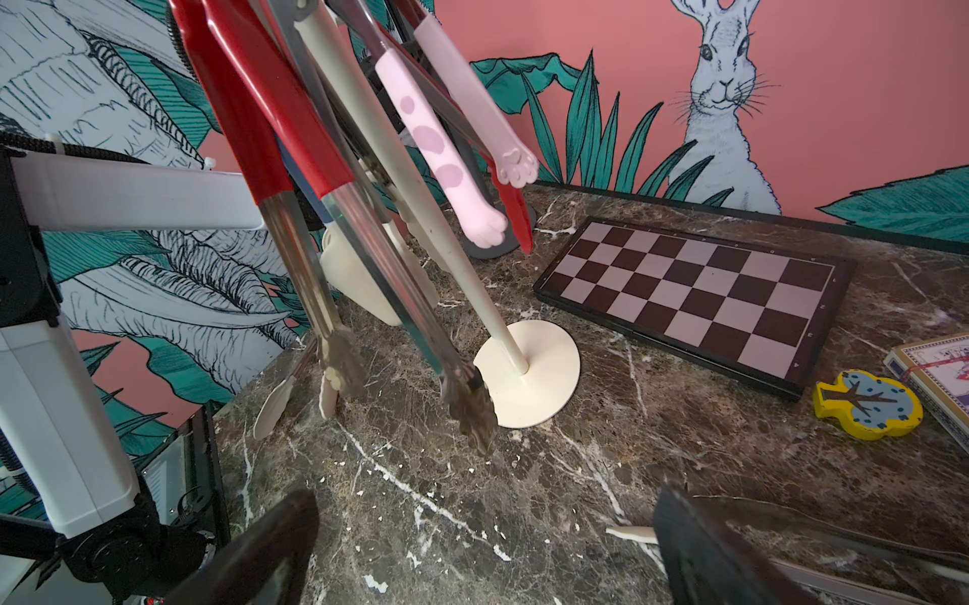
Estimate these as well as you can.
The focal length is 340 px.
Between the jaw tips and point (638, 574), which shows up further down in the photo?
Point (638, 574)
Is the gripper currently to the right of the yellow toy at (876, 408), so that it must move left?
No
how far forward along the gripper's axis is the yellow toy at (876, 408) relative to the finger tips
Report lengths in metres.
About 0.140 metres
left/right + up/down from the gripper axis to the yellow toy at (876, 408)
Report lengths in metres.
0.300 metres right, 0.089 metres down
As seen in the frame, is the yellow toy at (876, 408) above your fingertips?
Yes
